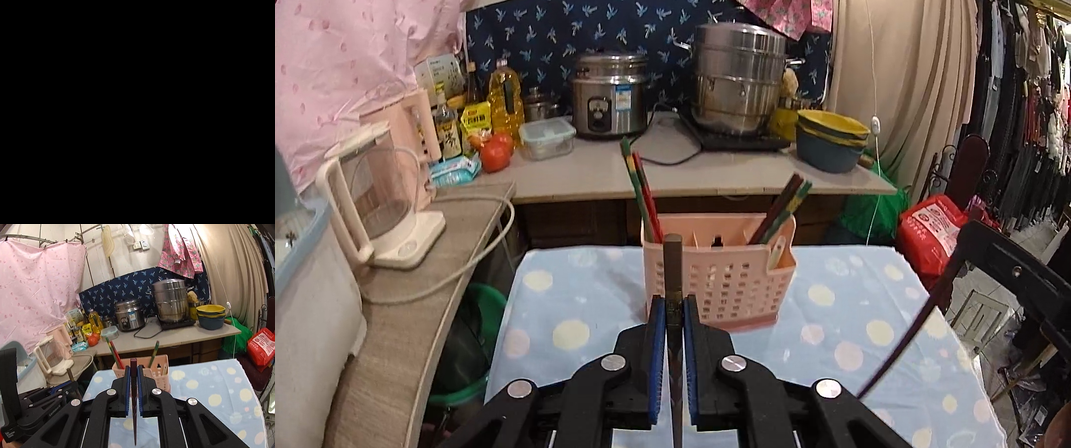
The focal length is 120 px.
what is distance of the surface at (176, 283) to the camera
=> 29.2 inches
How much farther from the viewer is the surface at (214, 285) than the dark red chopstick at (134, 370)?
=> 30.7 inches
Tell me how far into the scene the surface at (174, 342) sits, measured from the camera.
=> 27.4 inches
distance the surface at (208, 296) and the dark red chopstick at (134, 370)
=> 46.7 inches
depth check: the surface at (93, 265) vs the surface at (208, 296), which is farther
=> The surface at (93, 265)
Tell me how far into the scene the surface at (112, 320) sits, measured from the camera.
=> 47.1 inches
For the log: distance between the surface at (214, 285) and the surface at (93, 265)?
=> 54.7 inches
